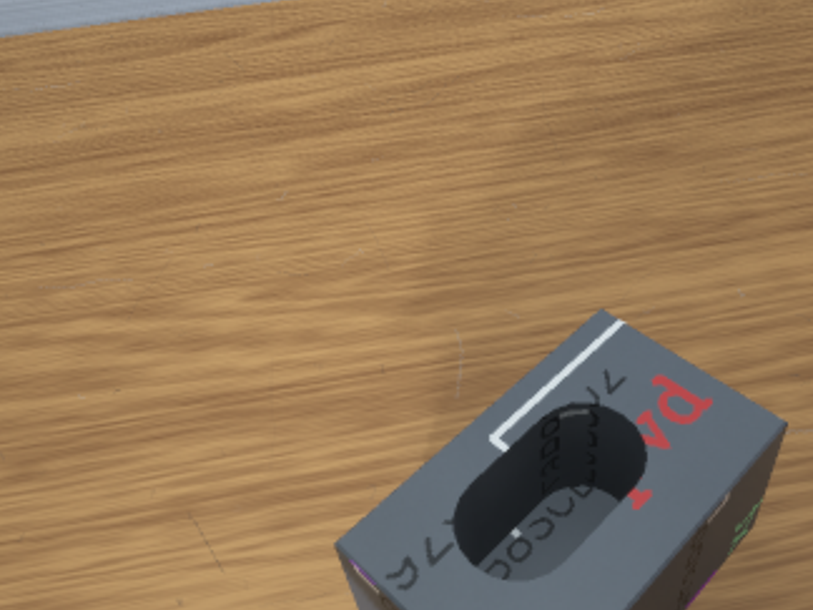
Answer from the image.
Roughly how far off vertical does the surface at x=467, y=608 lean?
90°.
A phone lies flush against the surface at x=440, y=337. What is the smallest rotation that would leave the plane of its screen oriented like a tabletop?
0°.
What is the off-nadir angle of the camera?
44°.
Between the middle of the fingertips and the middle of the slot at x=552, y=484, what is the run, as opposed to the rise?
4 cm.
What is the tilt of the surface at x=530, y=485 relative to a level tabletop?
90°.
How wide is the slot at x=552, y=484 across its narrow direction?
2 cm.
